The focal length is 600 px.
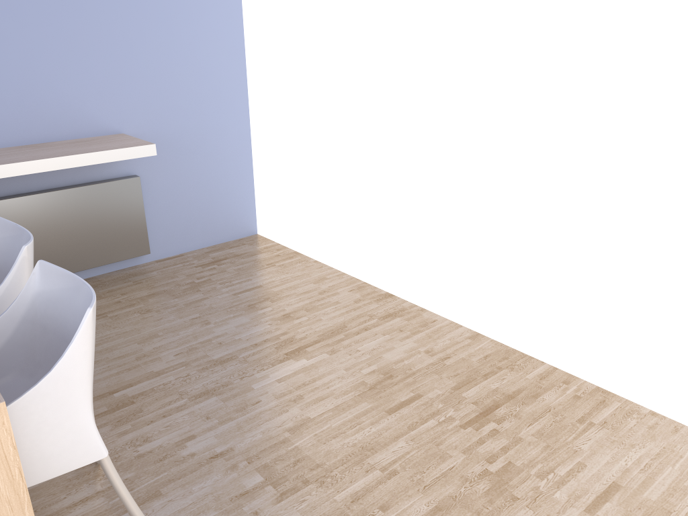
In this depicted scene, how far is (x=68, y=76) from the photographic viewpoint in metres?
3.28

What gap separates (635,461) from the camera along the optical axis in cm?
209

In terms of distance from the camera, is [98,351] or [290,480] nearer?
[290,480]

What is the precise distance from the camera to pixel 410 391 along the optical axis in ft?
8.18

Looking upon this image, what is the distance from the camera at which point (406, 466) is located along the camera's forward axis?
2.07 m

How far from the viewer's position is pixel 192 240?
406cm

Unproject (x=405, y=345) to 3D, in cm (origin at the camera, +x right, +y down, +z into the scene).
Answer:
(29, 42, 285)

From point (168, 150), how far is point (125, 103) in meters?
0.39

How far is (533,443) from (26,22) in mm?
3136

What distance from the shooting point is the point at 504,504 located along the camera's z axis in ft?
6.25

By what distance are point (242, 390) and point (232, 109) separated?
2.15 metres

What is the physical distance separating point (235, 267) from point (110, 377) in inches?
51.1

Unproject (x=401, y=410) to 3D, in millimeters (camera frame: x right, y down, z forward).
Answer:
(229, 606, 2374)

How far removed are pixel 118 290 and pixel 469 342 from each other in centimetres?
203

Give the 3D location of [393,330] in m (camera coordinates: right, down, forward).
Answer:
(0.25, 0.37, 2.99)

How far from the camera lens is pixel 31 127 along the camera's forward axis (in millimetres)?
3227

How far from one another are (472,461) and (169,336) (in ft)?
5.27

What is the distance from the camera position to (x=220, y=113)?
3.93m

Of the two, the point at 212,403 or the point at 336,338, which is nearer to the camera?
the point at 212,403

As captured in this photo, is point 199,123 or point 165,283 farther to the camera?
point 199,123

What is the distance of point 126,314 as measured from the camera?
10.4 ft

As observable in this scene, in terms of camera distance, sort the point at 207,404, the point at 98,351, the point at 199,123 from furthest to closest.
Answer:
the point at 199,123 → the point at 98,351 → the point at 207,404

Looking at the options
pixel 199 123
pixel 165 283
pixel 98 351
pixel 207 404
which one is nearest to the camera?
pixel 207 404
